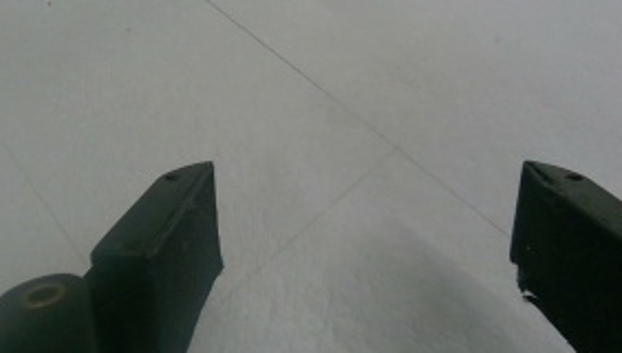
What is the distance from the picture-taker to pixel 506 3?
180 mm

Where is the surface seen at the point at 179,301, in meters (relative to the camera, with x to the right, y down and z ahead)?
(-0.022, 0.020, 0.080)

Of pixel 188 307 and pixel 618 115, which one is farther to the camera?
pixel 618 115

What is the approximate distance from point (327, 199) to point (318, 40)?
0.219 feet

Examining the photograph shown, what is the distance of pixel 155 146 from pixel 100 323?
98 millimetres

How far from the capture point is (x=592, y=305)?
7.4 centimetres

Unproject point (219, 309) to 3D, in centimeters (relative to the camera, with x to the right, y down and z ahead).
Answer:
(-2.5, 3.6, 13.1)

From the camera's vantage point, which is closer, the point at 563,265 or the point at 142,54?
the point at 563,265

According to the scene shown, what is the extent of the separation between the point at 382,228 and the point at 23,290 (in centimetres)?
9.3

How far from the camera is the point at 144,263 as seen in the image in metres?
0.068

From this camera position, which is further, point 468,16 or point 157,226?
point 468,16

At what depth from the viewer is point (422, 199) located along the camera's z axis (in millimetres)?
143

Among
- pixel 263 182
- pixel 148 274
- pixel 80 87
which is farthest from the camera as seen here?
pixel 80 87

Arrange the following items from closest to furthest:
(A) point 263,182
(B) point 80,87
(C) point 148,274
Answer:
(C) point 148,274 → (A) point 263,182 → (B) point 80,87

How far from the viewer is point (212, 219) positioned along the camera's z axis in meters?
0.099

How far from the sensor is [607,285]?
0.230 ft

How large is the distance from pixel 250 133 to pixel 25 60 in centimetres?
9.8

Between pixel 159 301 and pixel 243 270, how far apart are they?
6.6 centimetres

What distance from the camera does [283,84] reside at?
0.554ft

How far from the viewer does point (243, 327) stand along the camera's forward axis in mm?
129

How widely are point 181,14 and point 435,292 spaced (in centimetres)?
14.3

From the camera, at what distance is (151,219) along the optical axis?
0.078 meters

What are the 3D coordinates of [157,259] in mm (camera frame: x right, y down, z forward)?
(-22, 12, 71)
